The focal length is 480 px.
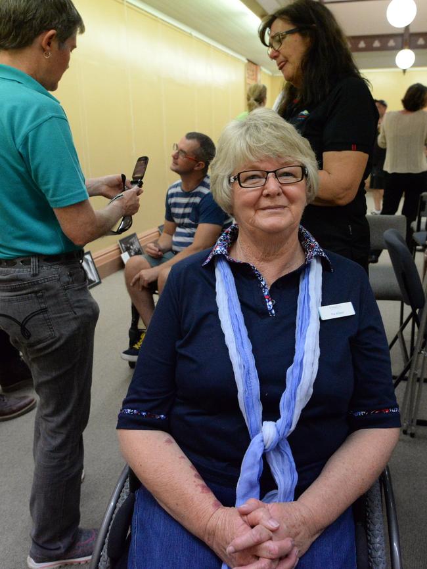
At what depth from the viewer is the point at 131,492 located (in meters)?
1.21

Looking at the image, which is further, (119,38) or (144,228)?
(144,228)

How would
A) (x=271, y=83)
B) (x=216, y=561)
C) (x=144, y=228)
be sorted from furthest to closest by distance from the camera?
(x=271, y=83) → (x=144, y=228) → (x=216, y=561)

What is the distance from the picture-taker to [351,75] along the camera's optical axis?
5.26 feet

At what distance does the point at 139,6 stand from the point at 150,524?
18.2 ft

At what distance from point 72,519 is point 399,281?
164cm

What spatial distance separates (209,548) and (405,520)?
1147mm

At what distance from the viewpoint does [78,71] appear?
4363mm

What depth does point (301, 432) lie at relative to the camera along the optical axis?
3.61 ft

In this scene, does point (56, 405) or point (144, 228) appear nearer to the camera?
point (56, 405)

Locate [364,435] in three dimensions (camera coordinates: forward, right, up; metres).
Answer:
(1.13, 0.35, -0.35)

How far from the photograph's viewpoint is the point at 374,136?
5.28 ft

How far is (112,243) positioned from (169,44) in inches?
109

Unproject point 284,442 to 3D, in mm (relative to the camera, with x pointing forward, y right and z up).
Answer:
(1074, 157, -351)

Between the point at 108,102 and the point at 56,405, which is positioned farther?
the point at 108,102

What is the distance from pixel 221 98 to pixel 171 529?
8179 millimetres

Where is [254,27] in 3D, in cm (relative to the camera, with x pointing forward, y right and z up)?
(761, 65, 405)

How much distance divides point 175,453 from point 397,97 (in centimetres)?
1357

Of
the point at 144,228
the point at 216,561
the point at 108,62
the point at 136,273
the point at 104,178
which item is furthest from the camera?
the point at 144,228

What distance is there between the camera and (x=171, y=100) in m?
6.32

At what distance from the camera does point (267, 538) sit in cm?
95

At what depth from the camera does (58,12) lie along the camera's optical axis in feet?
4.14

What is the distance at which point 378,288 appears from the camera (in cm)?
281
